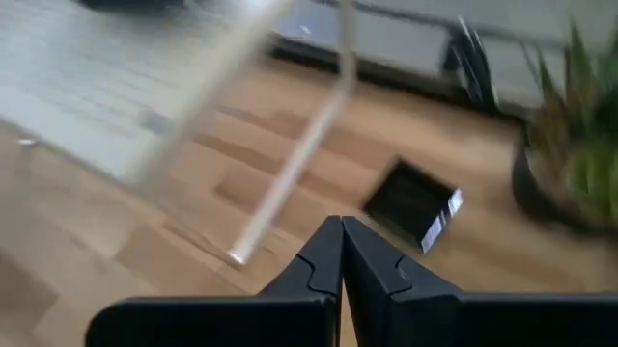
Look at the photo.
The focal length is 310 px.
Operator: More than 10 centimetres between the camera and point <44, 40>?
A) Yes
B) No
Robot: A
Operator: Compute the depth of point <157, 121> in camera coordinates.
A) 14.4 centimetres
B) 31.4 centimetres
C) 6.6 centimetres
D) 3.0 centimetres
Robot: A
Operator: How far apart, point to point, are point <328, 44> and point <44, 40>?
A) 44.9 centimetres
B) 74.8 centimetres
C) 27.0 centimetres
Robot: C
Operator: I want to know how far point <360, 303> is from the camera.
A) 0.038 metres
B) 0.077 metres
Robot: B
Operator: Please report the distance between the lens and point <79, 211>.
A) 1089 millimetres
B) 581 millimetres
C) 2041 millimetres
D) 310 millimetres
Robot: D
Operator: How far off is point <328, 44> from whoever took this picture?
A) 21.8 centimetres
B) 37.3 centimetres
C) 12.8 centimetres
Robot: B
